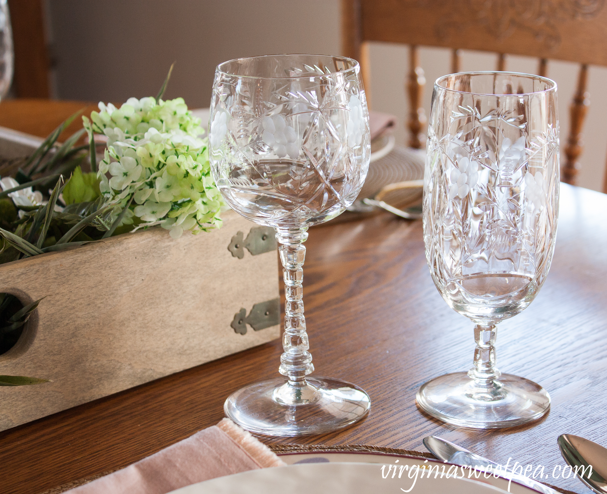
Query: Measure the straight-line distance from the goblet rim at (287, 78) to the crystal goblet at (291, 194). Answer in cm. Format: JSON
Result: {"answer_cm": 5.9}
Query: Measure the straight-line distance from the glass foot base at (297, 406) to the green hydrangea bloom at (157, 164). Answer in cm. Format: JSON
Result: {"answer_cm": 14.7}
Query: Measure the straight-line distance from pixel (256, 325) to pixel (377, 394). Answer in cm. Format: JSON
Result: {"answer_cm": 9.5}
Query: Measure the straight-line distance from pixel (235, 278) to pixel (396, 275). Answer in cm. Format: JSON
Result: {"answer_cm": 13.3}
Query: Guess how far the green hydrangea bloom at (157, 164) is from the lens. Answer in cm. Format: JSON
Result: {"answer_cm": 54.1}
